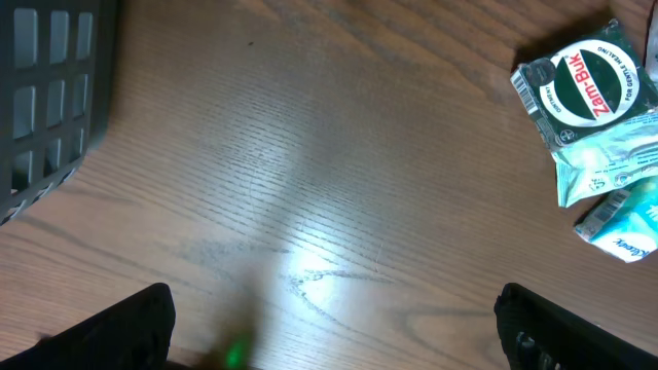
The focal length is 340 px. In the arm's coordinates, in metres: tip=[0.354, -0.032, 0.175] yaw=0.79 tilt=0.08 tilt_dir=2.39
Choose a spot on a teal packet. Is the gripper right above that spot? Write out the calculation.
Teal packet: at (618, 227)
Going straight down, the gripper lands at: (331, 144)
Offset right in the image ≈ 0.225 m
Offset up in the image ≈ -0.057 m
Image right, in the arm's axes = (cos(yaw), sin(yaw)) = (cos(0.79), sin(0.79)) = (0.704, 0.710)
Image up, in the arm's axes = (-sin(yaw), cos(yaw)) = (-0.710, 0.704)
Move = offset right × image right + offset up × image up = 0.225 × (0.704, 0.710) + (-0.057) × (-0.710, 0.704) = (0.199, 0.120) m
Goal = tip + move = (0.354, -0.032) + (0.199, 0.120) = (0.553, 0.088) m
Distance to move = √(0.199² + 0.120²) = 0.232 m
Lined up (within 0.02 m)? 0.232 ≥ 0.02, so no
